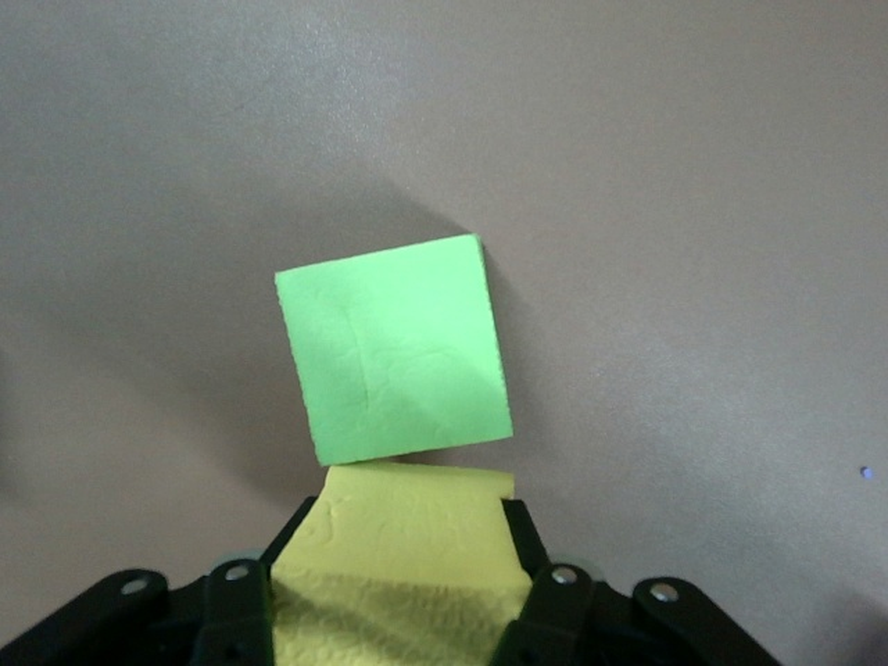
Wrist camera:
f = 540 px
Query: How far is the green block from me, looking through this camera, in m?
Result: 0.156 metres.
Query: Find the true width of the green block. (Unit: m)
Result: 0.059 metres.
